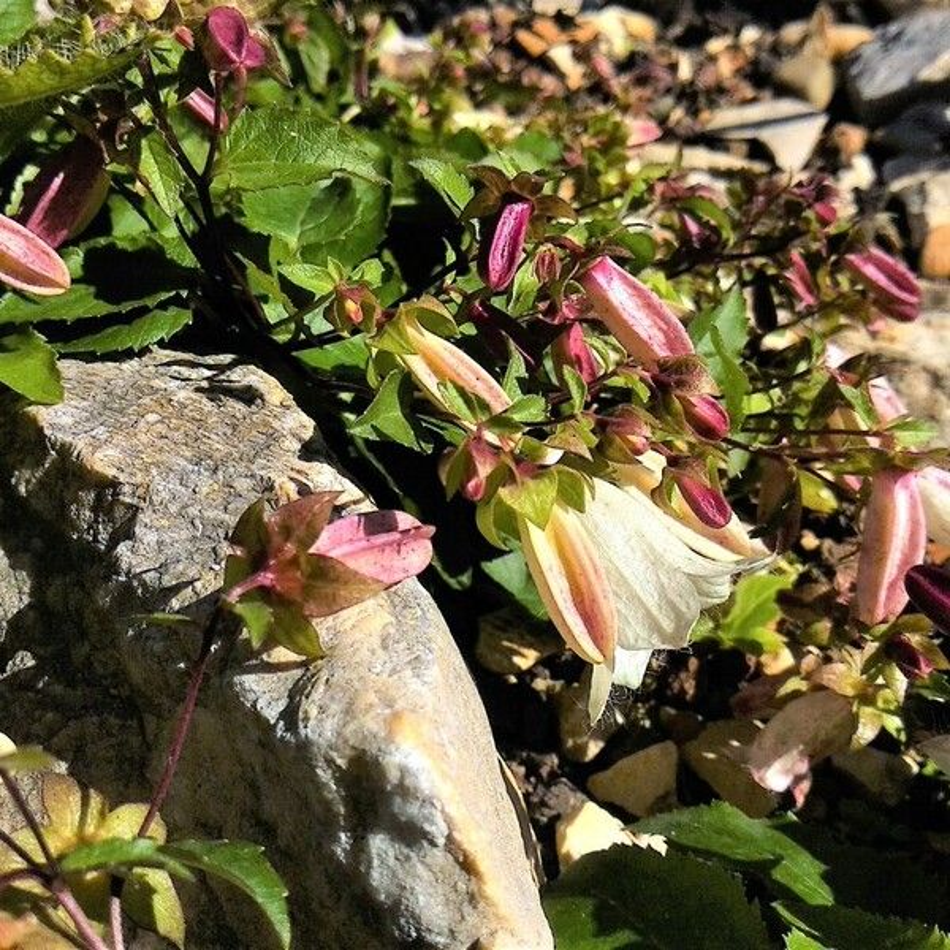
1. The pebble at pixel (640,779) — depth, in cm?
Looks like 54.0 cm.
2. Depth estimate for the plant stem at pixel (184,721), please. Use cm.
40.5 cm.
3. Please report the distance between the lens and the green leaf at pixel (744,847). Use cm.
That's 49.0 cm.
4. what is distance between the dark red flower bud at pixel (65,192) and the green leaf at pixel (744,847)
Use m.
roughly 0.232 m
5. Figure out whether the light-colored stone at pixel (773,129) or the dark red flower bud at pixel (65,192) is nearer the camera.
The dark red flower bud, it seems.
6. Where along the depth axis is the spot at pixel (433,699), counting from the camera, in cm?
41.0 cm from the camera.
